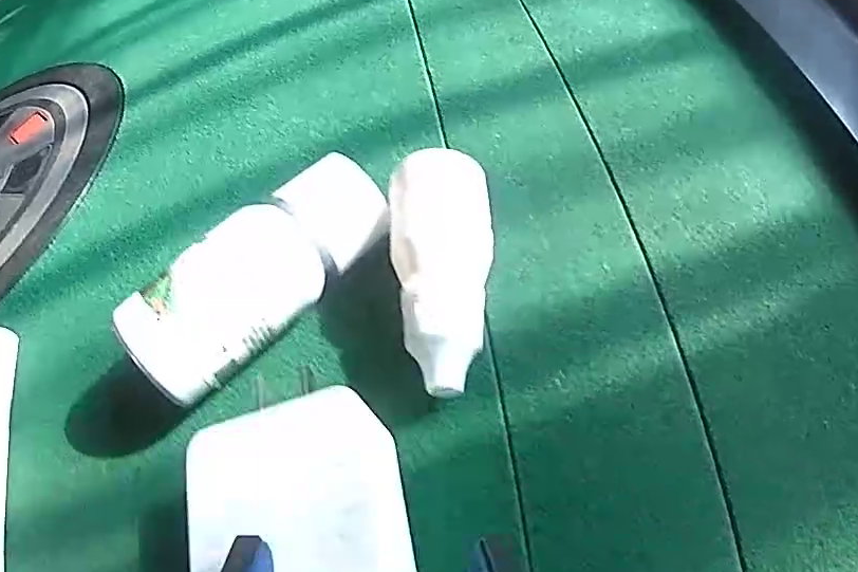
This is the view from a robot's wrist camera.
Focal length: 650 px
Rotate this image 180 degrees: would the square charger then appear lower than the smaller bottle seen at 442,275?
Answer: no
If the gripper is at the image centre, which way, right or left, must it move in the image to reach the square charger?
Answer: left
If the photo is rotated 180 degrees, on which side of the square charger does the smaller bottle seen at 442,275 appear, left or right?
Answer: left
